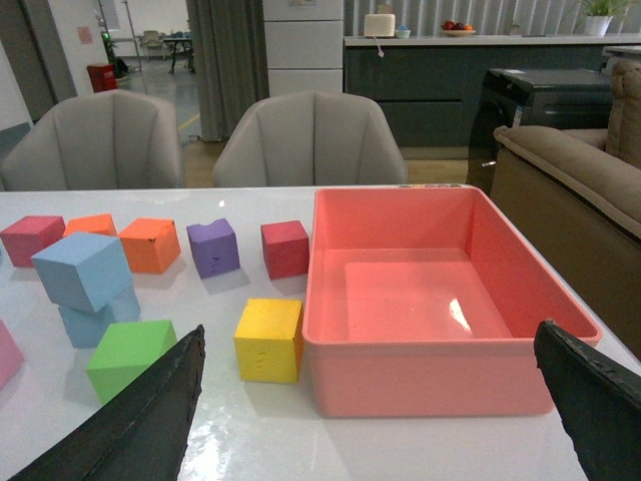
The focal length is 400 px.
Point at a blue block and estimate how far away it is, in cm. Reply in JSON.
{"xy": [83, 270], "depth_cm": 40.3}
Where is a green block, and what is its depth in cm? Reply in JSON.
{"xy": [130, 346], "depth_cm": 37.8}
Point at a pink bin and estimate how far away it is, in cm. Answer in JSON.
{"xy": [431, 296], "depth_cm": 54.3}
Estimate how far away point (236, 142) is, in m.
0.980
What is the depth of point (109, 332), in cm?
39.5
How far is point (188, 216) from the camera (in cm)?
77.0
